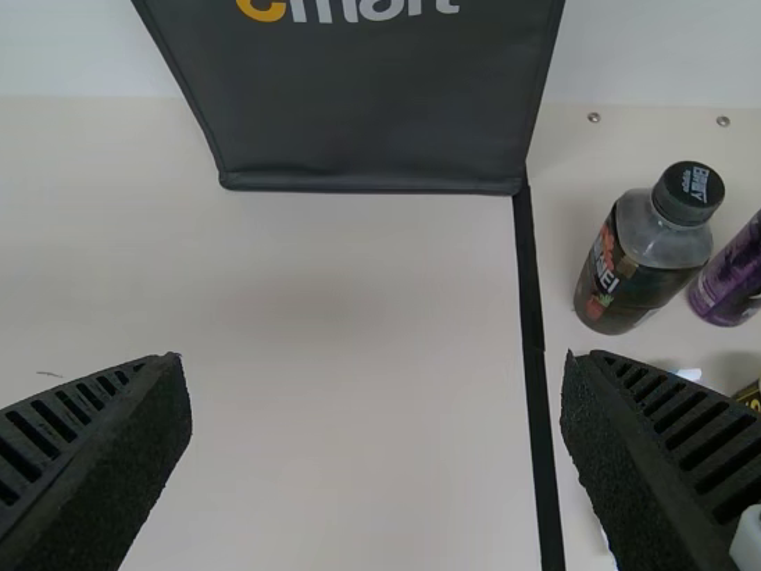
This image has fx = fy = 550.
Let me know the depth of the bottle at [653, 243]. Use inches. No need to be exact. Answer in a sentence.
From the lens, the bottle at [653, 243] is about 15 in away.
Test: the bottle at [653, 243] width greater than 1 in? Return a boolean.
true
